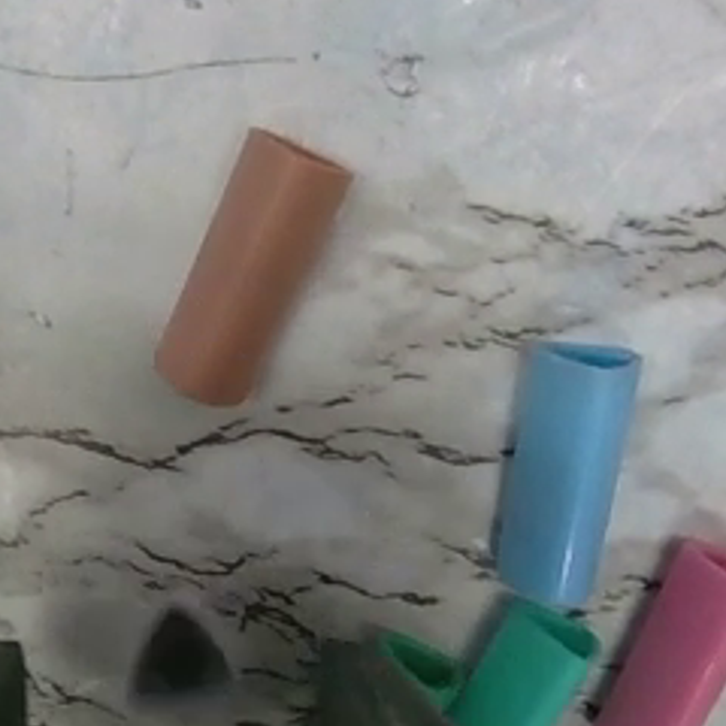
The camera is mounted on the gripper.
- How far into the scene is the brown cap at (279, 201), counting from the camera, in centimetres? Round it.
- 13 centimetres
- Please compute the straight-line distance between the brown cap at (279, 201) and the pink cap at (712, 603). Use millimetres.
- 71 millimetres
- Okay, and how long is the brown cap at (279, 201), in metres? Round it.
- 0.03 metres
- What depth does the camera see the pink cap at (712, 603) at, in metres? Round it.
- 0.14 metres
